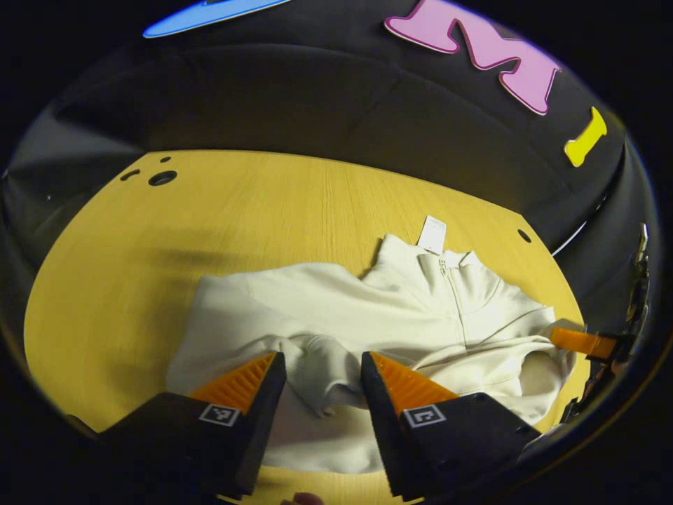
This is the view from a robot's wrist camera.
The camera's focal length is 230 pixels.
1. Compare the depth of the yellow wooden table at (170, 231) and the black booth cloth at (296, 92); which is closer to the camera? Use a full sentence.
Between the yellow wooden table at (170, 231) and the black booth cloth at (296, 92), the lens is nearest to the yellow wooden table.
2. If you stretched a string from the yellow wooden table at (170, 231) straight to the black booth cloth at (296, 92), how long would it be? Use a full sentence.
distance from the yellow wooden table at (170, 231) to the black booth cloth at (296, 92) is roughly 0.300 m
3. Tell me the distance between the spot at (437, 103) and the spot at (447, 151). Use a full sentence.
The Euclidean distance from the spot at (437, 103) to the spot at (447, 151) measures 0.124 m.
